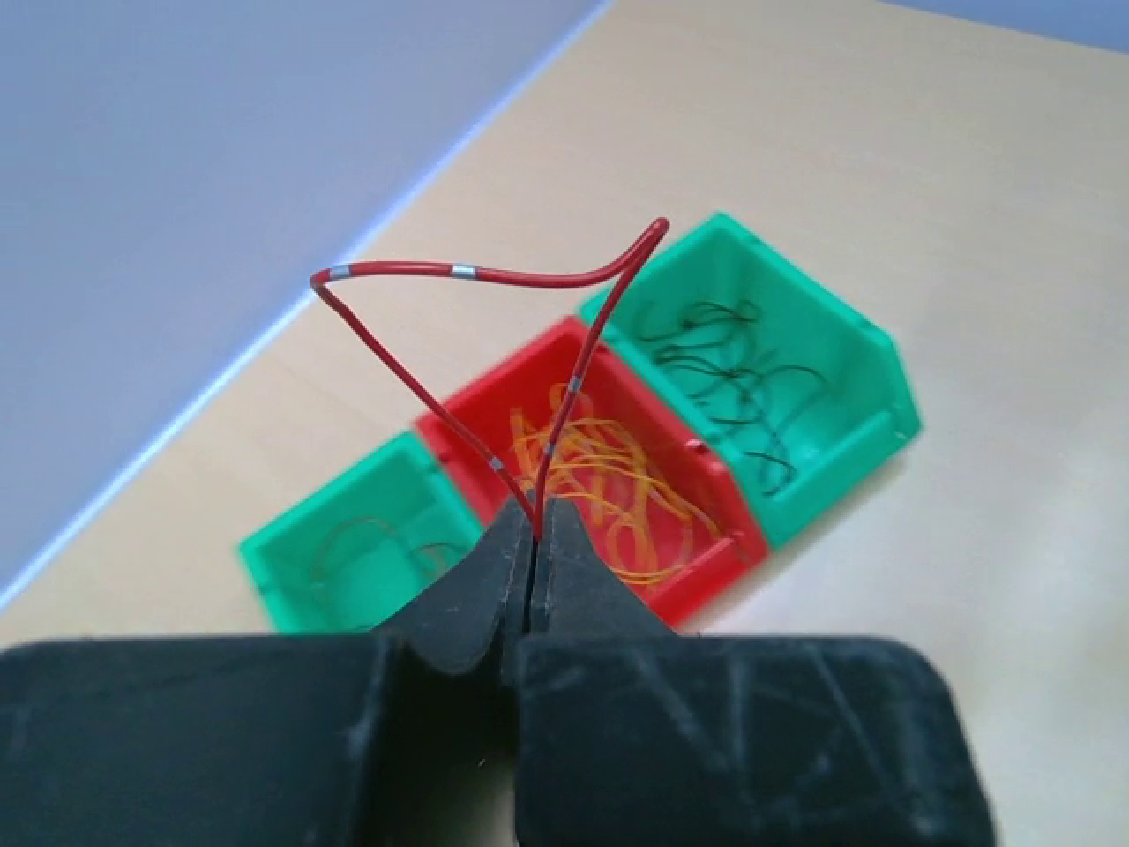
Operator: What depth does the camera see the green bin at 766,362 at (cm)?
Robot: 47.5
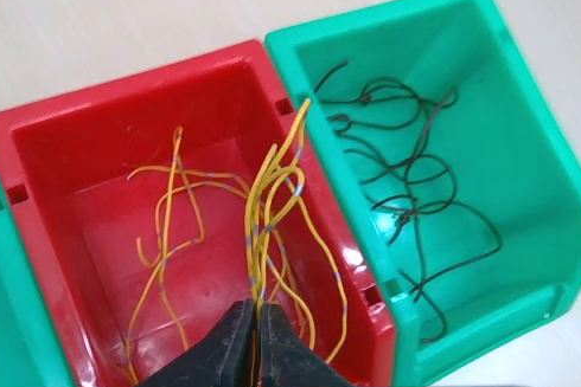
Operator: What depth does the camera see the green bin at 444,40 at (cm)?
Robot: 24.3
